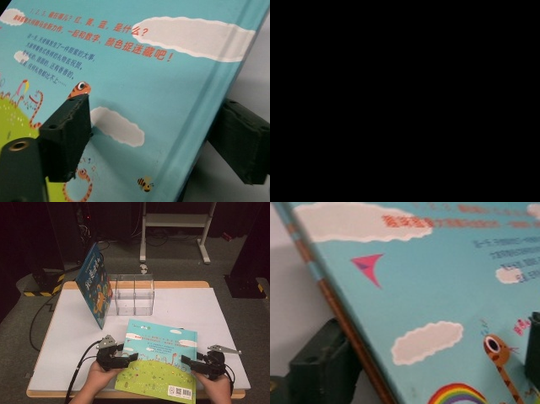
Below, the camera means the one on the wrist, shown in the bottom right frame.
> Looking at this photo, what's the depth of the turquoise book seen at <453, 290>? (in millimeters)
about 104 mm
> Estimate how far from the lens the point at <497, 339> is. (in millimeters)
about 102 mm
> Range to the point at <506, 322>? (in millimeters)
about 113 mm
> What's the z-distance of the point at <334, 394> from the camera? (in millimeters)
about 73 mm
> depth of the point at <480, 237>
(in millimeters)
about 157 mm
> The point at <302, 219> further away than the point at <508, 253>?
no
> Under 200 mm from the camera, the point at <495, 348>?
yes
